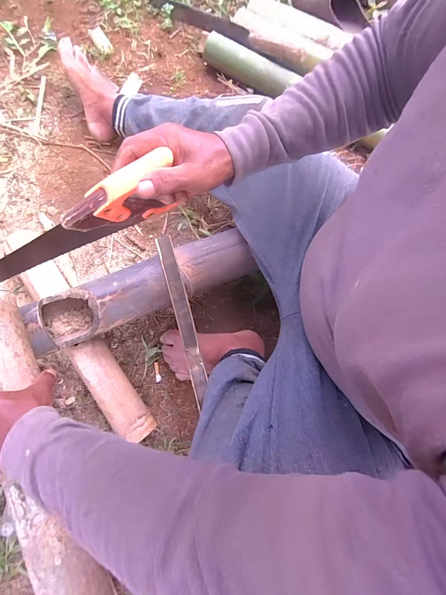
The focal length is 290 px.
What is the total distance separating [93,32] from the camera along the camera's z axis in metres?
0.724

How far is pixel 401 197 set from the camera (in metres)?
0.220

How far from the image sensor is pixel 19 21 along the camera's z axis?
2.312ft

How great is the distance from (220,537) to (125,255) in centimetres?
57.9

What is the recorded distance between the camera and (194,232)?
2.236 feet

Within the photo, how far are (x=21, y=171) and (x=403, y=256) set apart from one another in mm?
815

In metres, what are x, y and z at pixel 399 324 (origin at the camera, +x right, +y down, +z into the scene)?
(0.097, 0.014, 0.185)

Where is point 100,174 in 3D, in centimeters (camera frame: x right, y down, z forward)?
(-31.0, -30.7, 67.6)

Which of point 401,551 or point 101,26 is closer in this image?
point 401,551

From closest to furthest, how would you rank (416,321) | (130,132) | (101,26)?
(416,321) < (130,132) < (101,26)

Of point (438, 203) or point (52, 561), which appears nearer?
point (438, 203)

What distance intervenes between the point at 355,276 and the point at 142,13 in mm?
1005

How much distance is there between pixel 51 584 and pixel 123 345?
14.25 inches

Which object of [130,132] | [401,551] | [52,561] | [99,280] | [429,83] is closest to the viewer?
[401,551]

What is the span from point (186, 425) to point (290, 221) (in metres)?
0.439

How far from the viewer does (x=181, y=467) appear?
245 millimetres

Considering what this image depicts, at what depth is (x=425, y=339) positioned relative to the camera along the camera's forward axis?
16.4cm

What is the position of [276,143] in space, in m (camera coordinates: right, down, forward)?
(0.053, -0.172, 0.324)

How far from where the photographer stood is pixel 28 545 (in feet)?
1.105

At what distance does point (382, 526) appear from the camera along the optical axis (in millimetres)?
134

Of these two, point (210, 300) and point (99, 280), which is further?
point (210, 300)

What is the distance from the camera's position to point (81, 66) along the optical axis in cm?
62.1

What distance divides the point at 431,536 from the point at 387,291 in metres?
0.124
